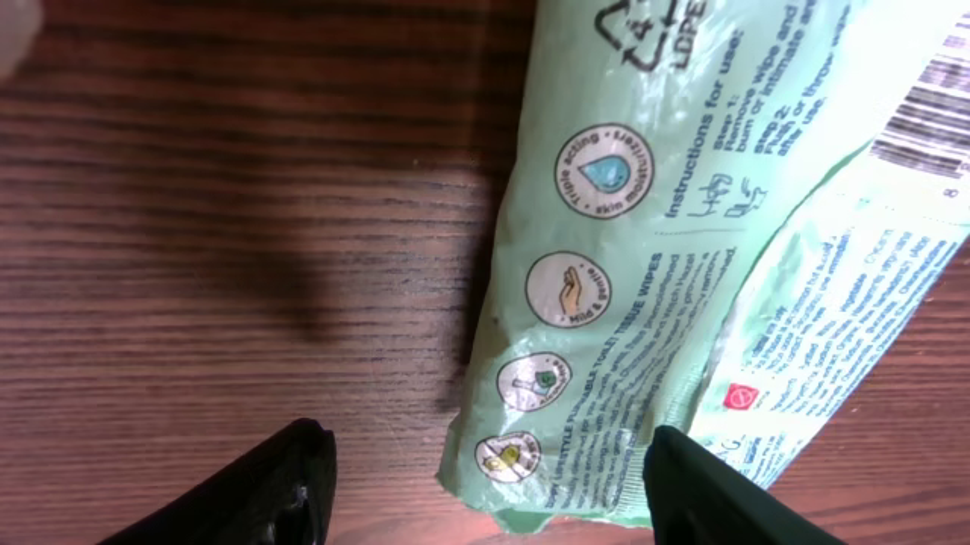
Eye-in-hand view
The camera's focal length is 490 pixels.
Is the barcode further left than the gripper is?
no
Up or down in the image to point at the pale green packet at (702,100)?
up
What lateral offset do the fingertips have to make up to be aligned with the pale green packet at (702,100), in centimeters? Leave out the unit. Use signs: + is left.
-2.7
